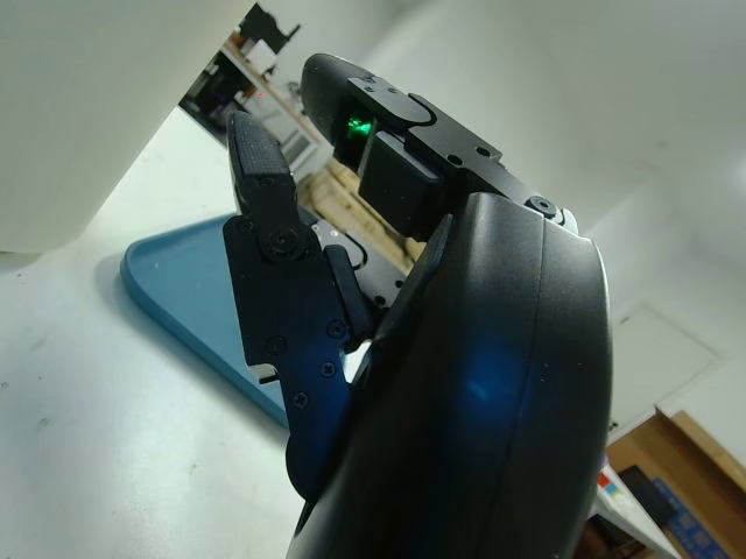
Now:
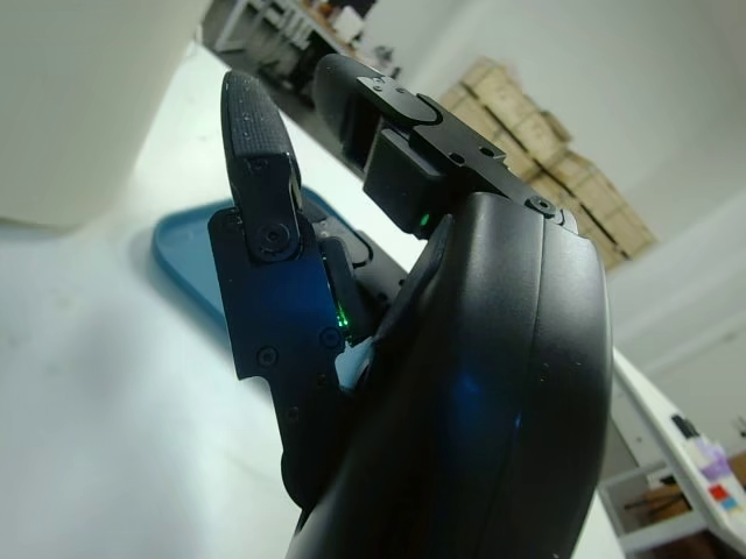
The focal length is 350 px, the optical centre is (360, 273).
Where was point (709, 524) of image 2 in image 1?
[598, 508]
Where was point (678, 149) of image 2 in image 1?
[542, 193]
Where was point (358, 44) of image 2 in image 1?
[270, 77]
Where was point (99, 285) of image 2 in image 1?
[73, 317]
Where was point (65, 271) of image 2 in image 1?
[33, 302]
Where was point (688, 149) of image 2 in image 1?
[549, 193]
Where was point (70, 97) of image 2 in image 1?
[85, 112]
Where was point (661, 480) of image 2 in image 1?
hidden
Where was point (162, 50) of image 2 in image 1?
[184, 77]
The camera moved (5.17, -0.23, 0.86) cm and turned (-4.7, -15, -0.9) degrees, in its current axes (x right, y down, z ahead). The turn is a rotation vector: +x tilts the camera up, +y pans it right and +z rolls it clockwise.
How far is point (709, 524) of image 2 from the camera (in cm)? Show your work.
Same point in image 1: (598, 508)
Lens distortion: too large to triangulate
Depth: about 90.4 cm
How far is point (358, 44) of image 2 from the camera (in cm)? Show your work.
Same point in image 1: (270, 77)
Lens distortion: small
Corrected for the turn = (270, 77) rotated by (4.7, 15, 0.9) degrees = (365, 44)
Disparity in x = 365 - 358 = 7 px, too small to triangulate
Depth: about 354.8 cm
